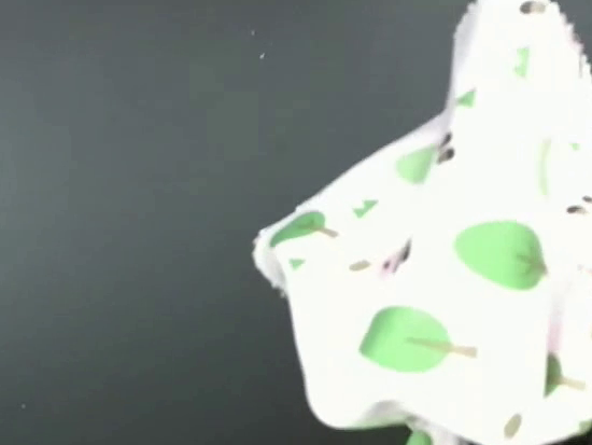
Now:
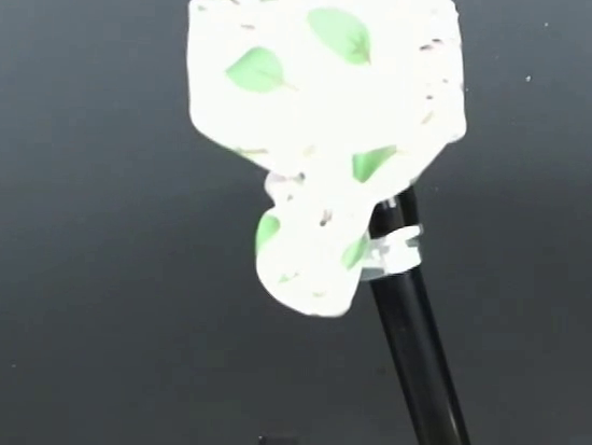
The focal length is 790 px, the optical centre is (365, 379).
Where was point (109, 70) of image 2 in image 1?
[190, 302]
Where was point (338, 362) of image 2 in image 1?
out of view
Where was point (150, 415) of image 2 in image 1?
out of view
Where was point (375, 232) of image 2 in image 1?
out of view
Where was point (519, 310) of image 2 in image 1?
out of view
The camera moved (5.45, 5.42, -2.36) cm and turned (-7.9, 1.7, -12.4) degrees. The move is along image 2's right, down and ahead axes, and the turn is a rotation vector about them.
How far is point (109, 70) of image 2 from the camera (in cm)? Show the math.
In image 1: (190, 302)
Lens distortion: small
Corrected for the turn = (190, 302) rotated by (7.9, -1.7, 12.4) degrees = (194, 150)
Parallax in x = 194 − 109 = 85 px
Pixels from centre = 194 − 365 = -171 px
Depth = (focal length × move right − pixels from centre × move ahead) / parallax = (790 × 5.45 − (-171) × (-2.36)) / 85 = (4305.5 − 403.56) / 85 = 3901.94 / 85 = 45.9 cm
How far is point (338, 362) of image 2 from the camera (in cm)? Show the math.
In image 1: out of view, so can't triangulate
Estimated depth ≈ 52.6 cm
